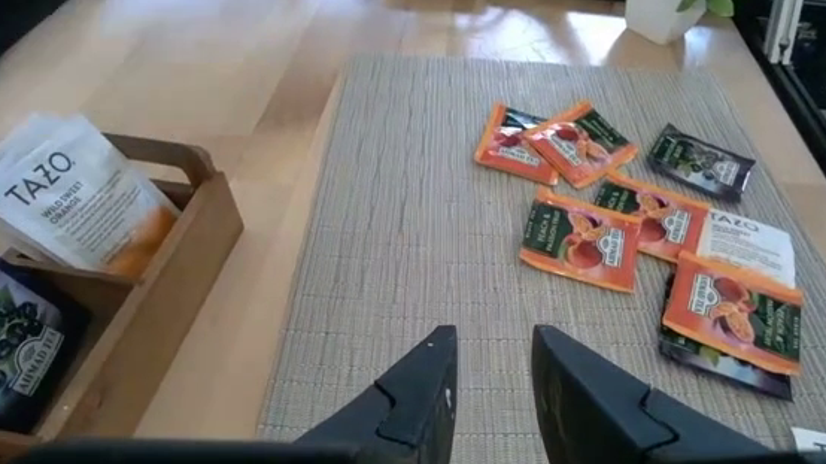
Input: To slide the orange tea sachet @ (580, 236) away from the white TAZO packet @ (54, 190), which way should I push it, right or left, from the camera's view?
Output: Right
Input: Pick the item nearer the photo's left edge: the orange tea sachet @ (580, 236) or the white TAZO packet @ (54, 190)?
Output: The white TAZO packet
